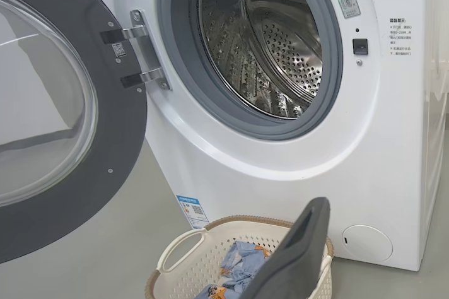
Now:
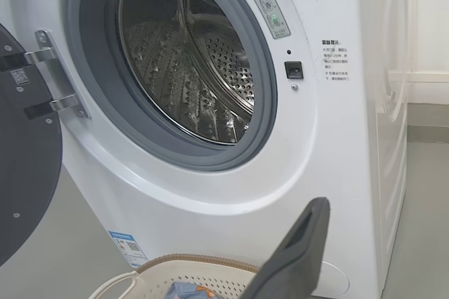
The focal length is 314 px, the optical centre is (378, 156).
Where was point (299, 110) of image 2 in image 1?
[361, 84]
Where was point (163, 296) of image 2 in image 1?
[226, 253]
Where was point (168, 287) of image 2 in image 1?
[230, 246]
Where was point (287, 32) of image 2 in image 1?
[358, 12]
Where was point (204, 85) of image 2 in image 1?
[259, 68]
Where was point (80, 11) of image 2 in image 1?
out of view
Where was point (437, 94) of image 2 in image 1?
out of view
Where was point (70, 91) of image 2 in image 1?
[157, 65]
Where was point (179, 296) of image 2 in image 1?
[239, 254]
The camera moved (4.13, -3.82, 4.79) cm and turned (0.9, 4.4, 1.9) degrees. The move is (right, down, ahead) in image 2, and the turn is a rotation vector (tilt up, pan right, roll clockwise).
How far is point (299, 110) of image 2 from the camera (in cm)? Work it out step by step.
Same point in image 1: (361, 84)
Lens distortion: small
With the camera's turn undone = (361, 84) rotated by (-0.9, -4.4, -1.9) degrees = (334, 90)
Shift in x = 334 − 299 = 35 px
Pixels from centre = 334 − 378 = -44 px
Depth = (focal length × move right − pixels from centre × move ahead) ÷ shift = (314 × 4.13 − (-44) × 4.79) ÷ 35 = (1296.82 − (-210.76)) ÷ 35 = 1507.58 ÷ 35 = 43.1 cm
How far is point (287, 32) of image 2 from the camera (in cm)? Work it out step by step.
Same point in image 1: (358, 12)
Lens distortion: small
With the camera's turn undone = (358, 12) rotated by (-0.9, -4.4, -1.9) degrees = (329, 18)
Shift in x = 329 − 287 = 42 px
Pixels from centre = 329 − 378 = -49 px
Depth = (focal length × move right − pixels from centre × move ahead) ÷ shift = (314 × 4.13 − (-49) × 4.79) ÷ 42 = (1296.82 − (-234.71)) ÷ 42 = 1531.53 ÷ 42 = 36.5 cm
